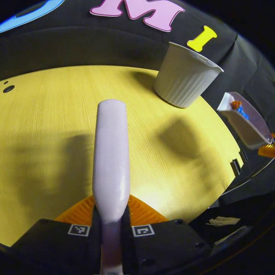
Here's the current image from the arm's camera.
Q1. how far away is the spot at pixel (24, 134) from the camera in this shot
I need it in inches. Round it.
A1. around 7 in

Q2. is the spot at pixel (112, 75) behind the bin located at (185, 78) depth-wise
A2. yes

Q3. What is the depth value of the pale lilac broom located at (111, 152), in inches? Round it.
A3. around 4 in

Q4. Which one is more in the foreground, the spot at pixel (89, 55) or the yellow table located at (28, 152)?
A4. the yellow table located at (28, 152)

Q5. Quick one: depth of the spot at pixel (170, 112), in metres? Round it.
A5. around 0.34 m

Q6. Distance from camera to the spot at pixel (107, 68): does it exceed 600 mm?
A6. no

